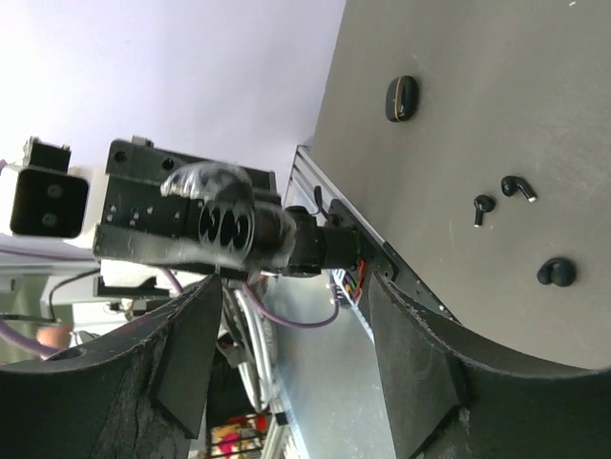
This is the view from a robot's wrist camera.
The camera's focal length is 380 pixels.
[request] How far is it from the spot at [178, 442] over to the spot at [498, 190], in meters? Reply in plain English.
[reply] The distance separating the spot at [178, 442] and the spot at [498, 190] is roughly 0.337 m.
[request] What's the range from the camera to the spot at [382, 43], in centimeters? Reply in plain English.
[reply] In camera coordinates, the spot at [382, 43] has a depth of 51.1 cm.
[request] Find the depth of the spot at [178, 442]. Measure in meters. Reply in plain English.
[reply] The camera is separated from the spot at [178, 442] by 0.094 m.
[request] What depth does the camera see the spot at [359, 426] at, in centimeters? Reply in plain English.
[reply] The camera sees the spot at [359, 426] at a depth of 54.5 cm.
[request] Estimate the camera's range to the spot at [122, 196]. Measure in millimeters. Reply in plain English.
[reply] The distance from the camera to the spot at [122, 196] is 230 mm.
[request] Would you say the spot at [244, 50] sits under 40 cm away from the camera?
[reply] No.
